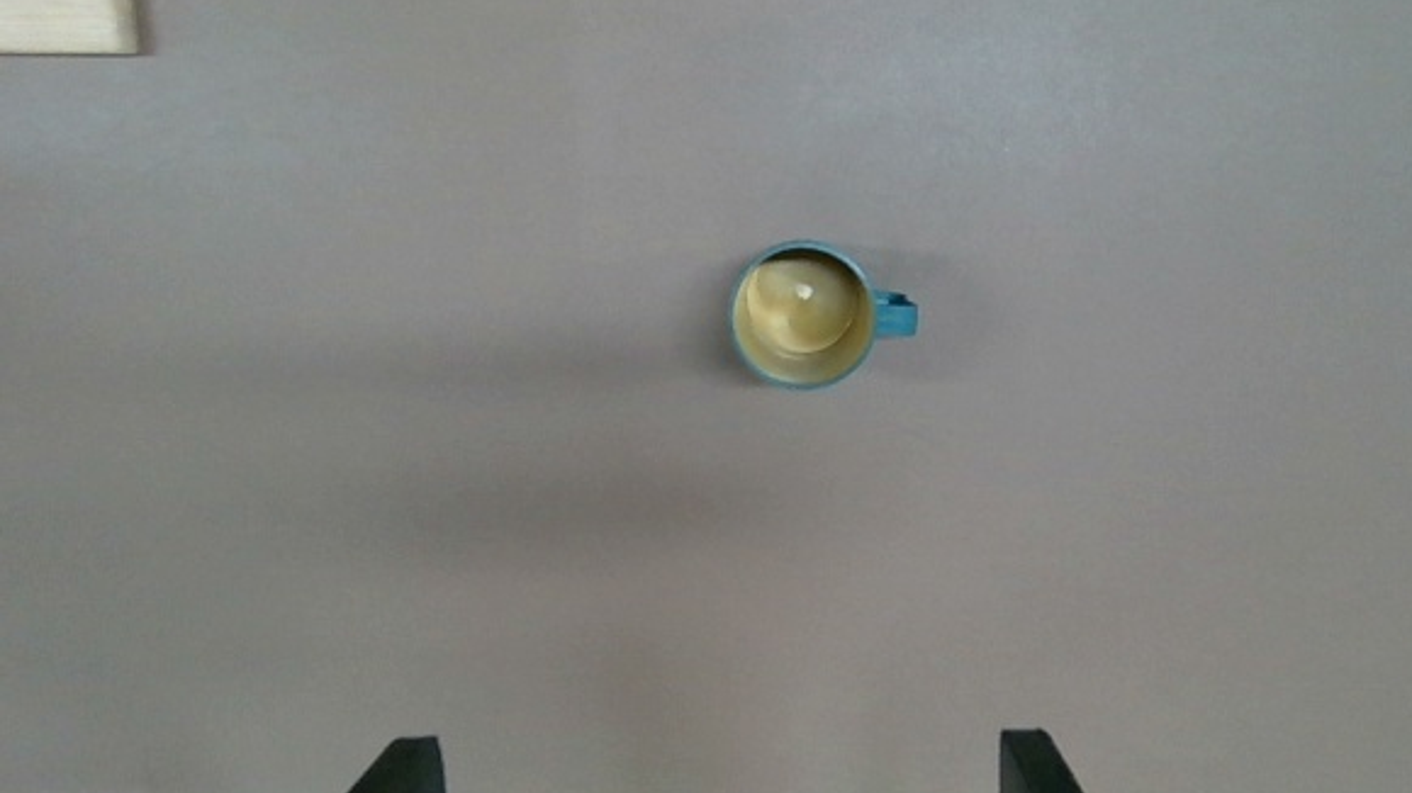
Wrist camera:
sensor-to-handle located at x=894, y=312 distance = 58.7 cm
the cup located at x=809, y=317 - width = 9.2 cm
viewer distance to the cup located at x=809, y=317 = 61.3 cm
